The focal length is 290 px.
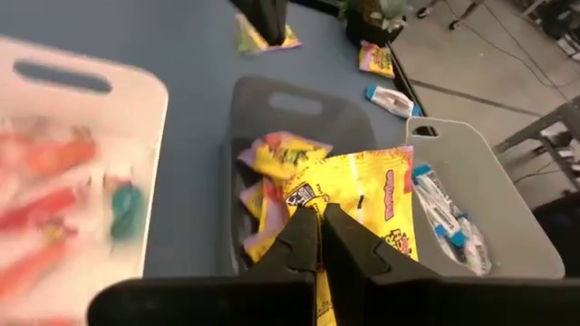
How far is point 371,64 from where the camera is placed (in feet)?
1.573

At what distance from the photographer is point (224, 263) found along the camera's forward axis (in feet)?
0.797

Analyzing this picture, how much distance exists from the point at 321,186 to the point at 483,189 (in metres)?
0.349

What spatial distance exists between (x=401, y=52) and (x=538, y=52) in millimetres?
2649

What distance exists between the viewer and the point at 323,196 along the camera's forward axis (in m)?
0.106

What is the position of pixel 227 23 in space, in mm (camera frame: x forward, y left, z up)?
(404, 89, 195)

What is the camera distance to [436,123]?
14.11 inches

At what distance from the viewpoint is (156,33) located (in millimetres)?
342

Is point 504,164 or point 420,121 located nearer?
point 420,121

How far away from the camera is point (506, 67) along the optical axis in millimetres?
3144

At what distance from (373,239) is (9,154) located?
0.245 meters

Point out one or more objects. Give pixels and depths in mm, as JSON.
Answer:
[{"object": "yellow packet", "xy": [363, 204], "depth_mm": 110}]

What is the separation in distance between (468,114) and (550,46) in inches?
118.51

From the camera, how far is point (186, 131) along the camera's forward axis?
0.965ft

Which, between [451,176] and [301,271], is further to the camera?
[451,176]

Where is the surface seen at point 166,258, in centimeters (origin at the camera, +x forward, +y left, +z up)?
(22.9, 9.8, -7.2)

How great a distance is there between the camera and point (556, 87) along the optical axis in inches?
134.63

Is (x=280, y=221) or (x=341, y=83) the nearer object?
(x=280, y=221)
